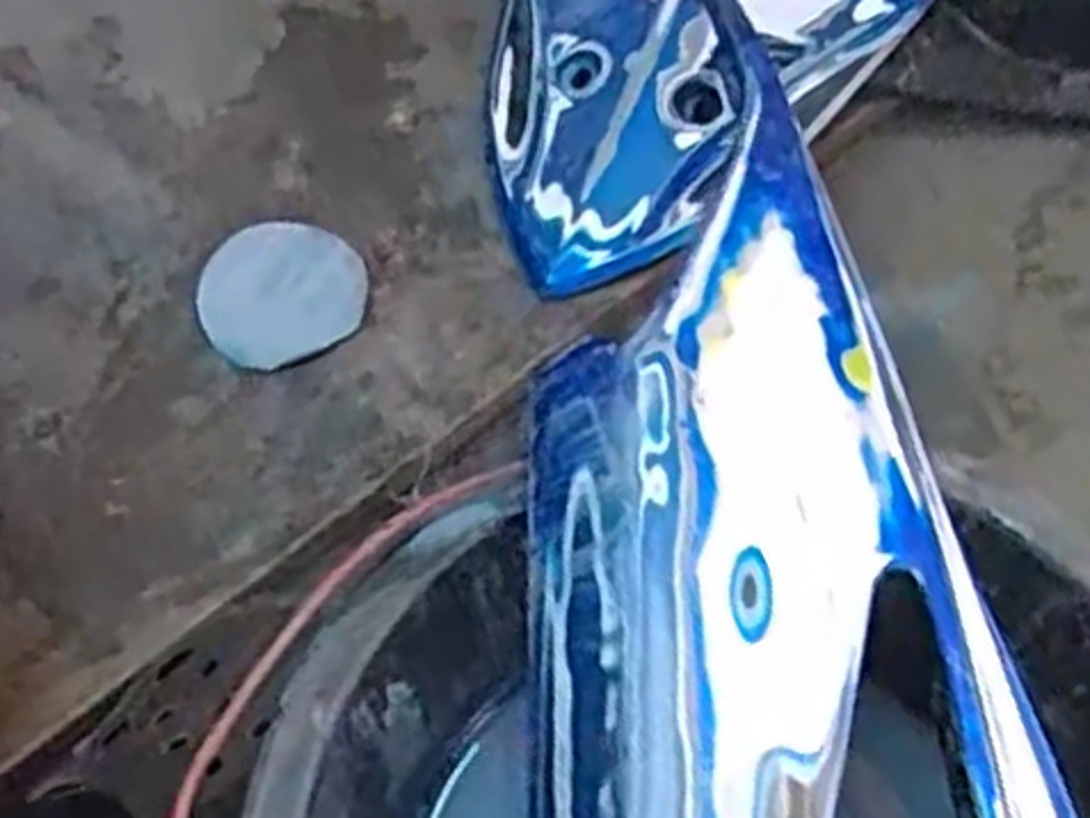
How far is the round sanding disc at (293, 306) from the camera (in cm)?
74.5
